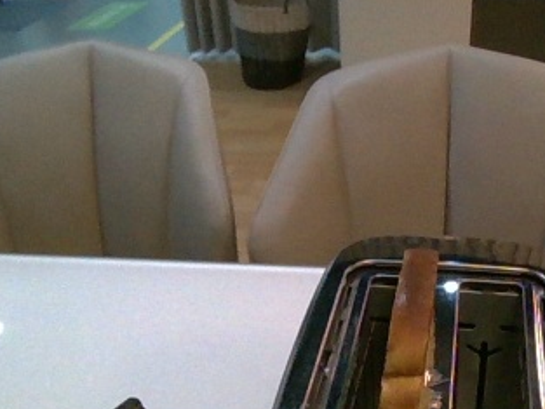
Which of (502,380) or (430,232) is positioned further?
(430,232)

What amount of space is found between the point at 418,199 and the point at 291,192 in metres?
0.179

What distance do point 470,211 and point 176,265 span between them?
386mm

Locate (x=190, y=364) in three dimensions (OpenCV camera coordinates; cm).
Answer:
(-7.5, 15.0, 65.4)

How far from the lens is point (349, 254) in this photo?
44.1 centimetres

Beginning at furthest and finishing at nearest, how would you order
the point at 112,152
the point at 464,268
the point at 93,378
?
1. the point at 112,152
2. the point at 93,378
3. the point at 464,268

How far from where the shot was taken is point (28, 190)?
1046 millimetres

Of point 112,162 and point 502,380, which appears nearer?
point 502,380

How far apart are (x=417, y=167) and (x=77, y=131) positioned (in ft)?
1.577

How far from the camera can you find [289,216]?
0.841 metres

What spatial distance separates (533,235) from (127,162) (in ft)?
1.851

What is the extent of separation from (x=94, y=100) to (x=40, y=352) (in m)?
0.447

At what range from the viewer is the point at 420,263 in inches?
14.24

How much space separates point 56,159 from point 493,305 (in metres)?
0.780

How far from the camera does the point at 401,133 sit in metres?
0.896

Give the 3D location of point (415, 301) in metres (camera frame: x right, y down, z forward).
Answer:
(0.071, 0.048, 0.337)

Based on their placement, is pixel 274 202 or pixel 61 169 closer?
pixel 274 202

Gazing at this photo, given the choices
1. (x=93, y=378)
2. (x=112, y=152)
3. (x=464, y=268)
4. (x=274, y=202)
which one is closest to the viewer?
(x=464, y=268)

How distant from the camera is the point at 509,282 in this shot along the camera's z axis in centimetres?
39.8

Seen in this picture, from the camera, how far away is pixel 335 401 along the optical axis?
326mm

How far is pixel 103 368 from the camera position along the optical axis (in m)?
0.661

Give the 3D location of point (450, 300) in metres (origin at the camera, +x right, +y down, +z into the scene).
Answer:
(0.104, 0.056, 0.395)

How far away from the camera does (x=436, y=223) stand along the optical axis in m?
0.917
